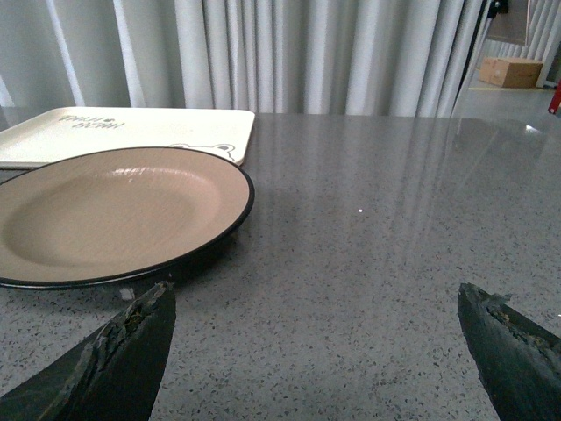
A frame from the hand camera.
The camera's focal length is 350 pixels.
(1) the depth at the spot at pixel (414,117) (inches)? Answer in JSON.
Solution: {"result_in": 28.1}
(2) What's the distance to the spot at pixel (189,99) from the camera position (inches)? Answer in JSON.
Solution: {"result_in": 28.0}
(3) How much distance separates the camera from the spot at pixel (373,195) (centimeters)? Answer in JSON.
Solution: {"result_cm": 40.8}
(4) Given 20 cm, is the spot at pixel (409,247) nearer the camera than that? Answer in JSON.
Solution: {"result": false}
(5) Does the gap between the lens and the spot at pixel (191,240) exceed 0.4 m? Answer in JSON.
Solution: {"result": false}
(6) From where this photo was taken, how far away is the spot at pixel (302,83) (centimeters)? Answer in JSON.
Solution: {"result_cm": 72.4}
